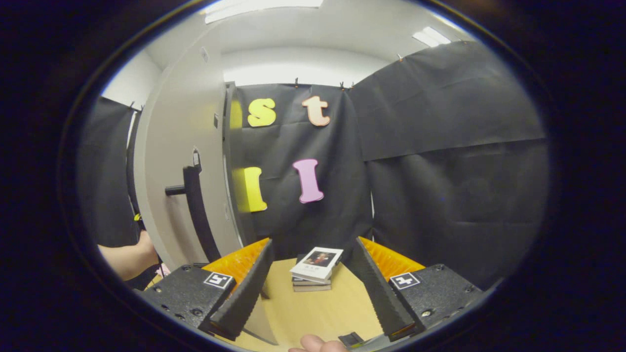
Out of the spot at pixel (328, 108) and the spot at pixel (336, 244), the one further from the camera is the spot at pixel (328, 108).
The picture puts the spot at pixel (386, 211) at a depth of 87.6 centimeters.
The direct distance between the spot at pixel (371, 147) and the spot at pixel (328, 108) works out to 45.0 centimeters.
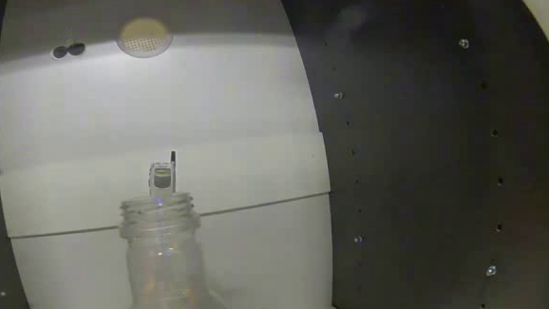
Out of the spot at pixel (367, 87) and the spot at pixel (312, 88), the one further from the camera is the spot at pixel (312, 88).
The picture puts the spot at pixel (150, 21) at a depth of 29.7 centimeters.
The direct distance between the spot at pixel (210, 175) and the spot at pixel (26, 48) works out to 26.8 centimeters.
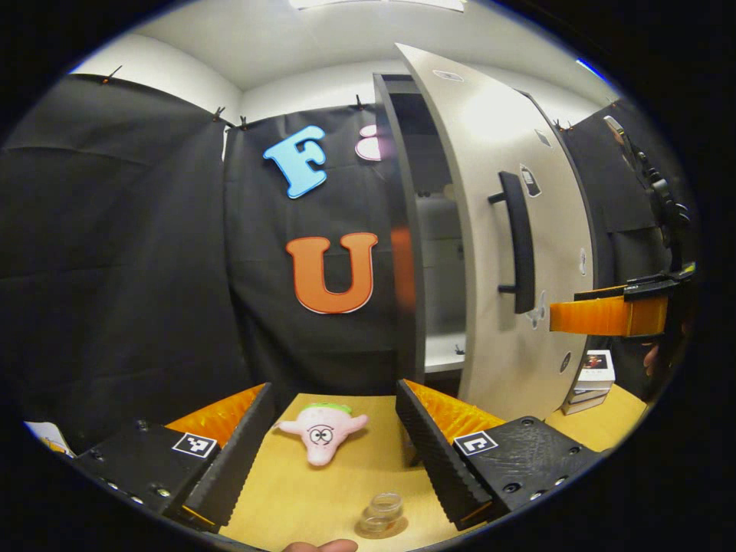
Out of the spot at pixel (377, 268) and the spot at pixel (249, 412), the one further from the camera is the spot at pixel (377, 268).
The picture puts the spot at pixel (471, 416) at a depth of 9.2 centimeters.
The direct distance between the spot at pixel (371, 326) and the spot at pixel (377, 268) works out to 20.8 centimeters.
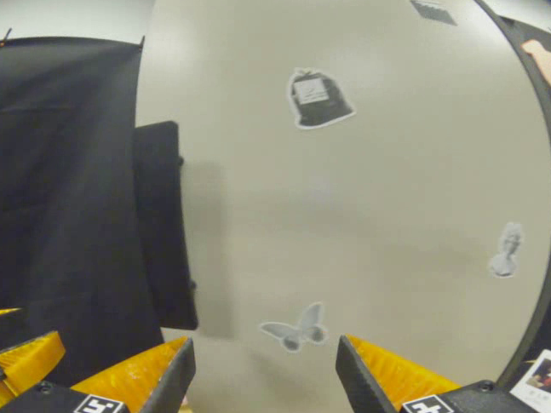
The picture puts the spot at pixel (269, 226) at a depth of 18.7 centimeters.
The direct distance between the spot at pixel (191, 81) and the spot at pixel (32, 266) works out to 24.9 centimeters.
